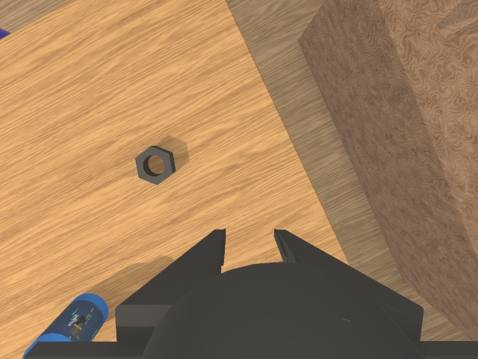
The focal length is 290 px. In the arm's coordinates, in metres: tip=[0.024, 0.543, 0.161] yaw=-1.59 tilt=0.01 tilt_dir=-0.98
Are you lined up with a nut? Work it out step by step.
Nut: pixel (146, 169)
Going straight down, the gripper lands at: (240, 180)
Gap right in the picture ≈ -0.109 m
Gap up in the picture ≈ 0.015 m
Picture right, in the arm's axes = (cos(yaw), sin(yaw)) = (cos(-1.59), sin(-1.59)) = (-0.019, -1.000)
Picture up, in the arm's axes = (-sin(yaw), cos(yaw)) = (1.000, -0.019)
Move = gap right × picture right + gap up × picture up = -0.109 × (-0.019, -1.000) + 0.015 × (1.000, -0.019) = (0.017, 0.109) m
Target = tip + move = (0.024, 0.543) + (0.017, 0.109) = (0.041, 0.652) m
Length of the move = √(0.017² + 0.109²) = 0.110 m
Lined up (within 0.02 m)? 0.110 ≥ 0.02, so no
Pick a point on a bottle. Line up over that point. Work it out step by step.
Bottle: pixel (76, 321)
Going straight down, the gripper lands at: (240, 180)
Gap right in the picture ≈ -0.181 m
Gap up in the picture ≈ -0.150 m
Picture right, in the arm's axes = (cos(yaw), sin(yaw)) = (cos(-1.59), sin(-1.59)) = (-0.019, -1.000)
Picture up, in the arm's axes = (-sin(yaw), cos(yaw)) = (1.000, -0.019)
Move = gap right × picture right + gap up × picture up = -0.181 × (-0.019, -1.000) + (-0.150) × (1.000, -0.019) = (-0.147, 0.184) m
Target = tip + move = (0.024, 0.543) + (-0.147, 0.184) = (-0.123, 0.727) m
Length of the move = √((-0.147)² + 0.184²) = 0.236 m
Lined up to begin with (within 0.02 m)? 0.236 ≥ 0.02, so no
